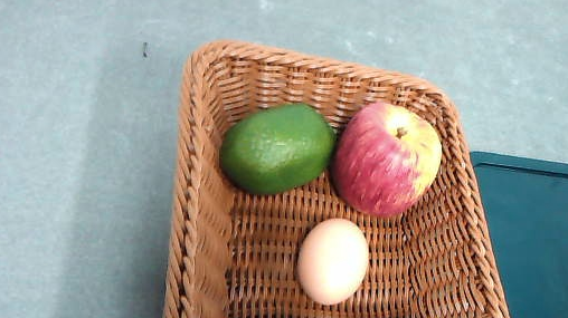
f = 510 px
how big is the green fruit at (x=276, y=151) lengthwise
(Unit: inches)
I make the green fruit at (x=276, y=151) about 3 in.

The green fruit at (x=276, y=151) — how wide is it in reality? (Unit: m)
I'd say 0.05 m.

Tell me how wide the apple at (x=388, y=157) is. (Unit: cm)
7 cm, roughly.

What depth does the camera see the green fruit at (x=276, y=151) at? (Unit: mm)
About 316 mm.

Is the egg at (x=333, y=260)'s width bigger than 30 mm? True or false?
true

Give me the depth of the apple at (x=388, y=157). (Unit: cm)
Roughly 32 cm.

